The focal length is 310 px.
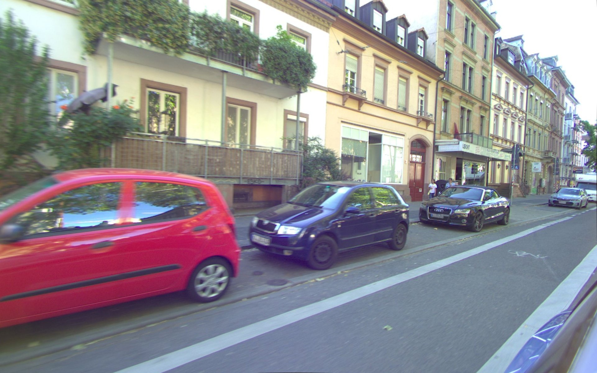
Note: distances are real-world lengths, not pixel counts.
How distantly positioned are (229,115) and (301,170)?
320 cm

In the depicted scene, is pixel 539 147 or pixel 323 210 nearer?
pixel 323 210

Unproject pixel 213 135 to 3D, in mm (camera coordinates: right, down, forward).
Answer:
(-2770, -1547, 10492)

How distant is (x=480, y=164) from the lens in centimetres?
2765

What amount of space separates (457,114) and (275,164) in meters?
18.1

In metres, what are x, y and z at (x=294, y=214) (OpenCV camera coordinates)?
(0.00, 0.53, 5.32)

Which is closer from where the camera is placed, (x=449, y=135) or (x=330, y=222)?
(x=330, y=222)

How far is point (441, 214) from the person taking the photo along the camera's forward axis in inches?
386

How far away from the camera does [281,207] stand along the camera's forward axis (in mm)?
5924

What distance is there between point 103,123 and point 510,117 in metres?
35.1

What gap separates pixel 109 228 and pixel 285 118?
32.5ft

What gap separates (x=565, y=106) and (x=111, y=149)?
60506mm

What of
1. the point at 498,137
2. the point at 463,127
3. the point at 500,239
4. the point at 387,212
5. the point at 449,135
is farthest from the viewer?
the point at 498,137

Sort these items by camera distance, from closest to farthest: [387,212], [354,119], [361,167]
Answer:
1. [387,212]
2. [354,119]
3. [361,167]

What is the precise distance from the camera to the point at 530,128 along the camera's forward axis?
114ft

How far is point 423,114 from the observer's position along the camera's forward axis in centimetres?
1953

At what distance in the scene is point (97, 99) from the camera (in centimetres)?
819

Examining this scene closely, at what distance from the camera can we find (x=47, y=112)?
23.8 ft

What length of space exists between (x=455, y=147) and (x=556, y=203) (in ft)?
34.1

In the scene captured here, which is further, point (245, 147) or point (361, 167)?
point (361, 167)

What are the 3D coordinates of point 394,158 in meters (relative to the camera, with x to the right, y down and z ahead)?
(5.78, -1.37, 17.83)

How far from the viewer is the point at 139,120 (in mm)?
7454

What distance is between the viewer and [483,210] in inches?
382
